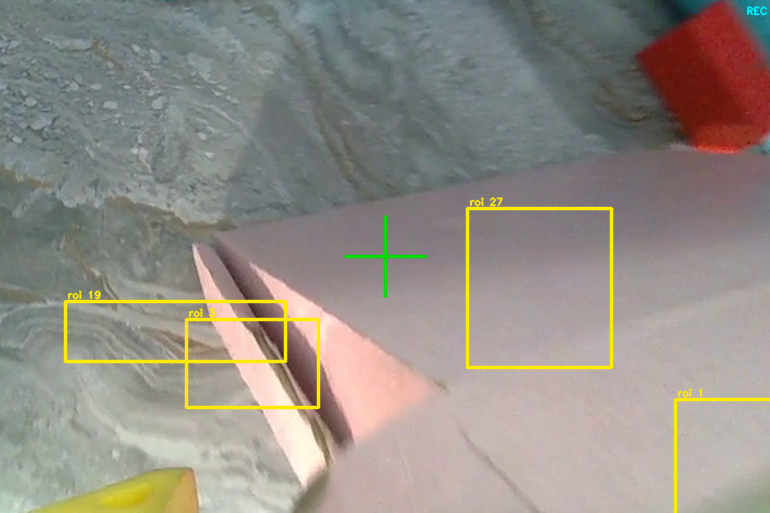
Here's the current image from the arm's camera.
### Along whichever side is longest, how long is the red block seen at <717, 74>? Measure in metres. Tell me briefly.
Looks like 0.061 meters.

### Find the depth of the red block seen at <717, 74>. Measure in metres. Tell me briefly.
The camera is 0.258 meters from the red block seen at <717, 74>.

